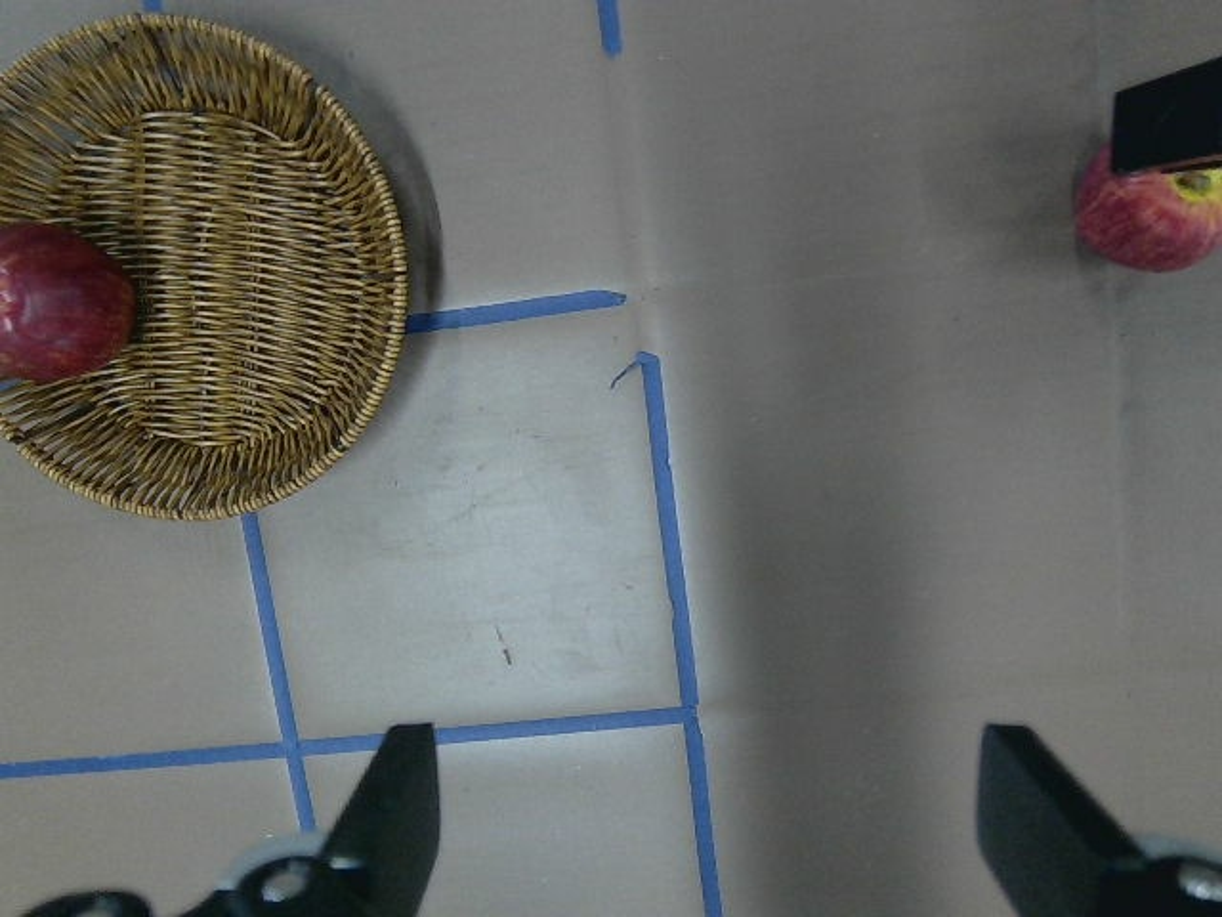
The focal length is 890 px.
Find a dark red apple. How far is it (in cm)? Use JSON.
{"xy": [65, 295], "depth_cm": 43.2}
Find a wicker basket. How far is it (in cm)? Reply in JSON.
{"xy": [172, 138], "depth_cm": 46.4}
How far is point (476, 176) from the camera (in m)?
0.463
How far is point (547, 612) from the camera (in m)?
0.505
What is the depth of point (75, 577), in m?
0.518
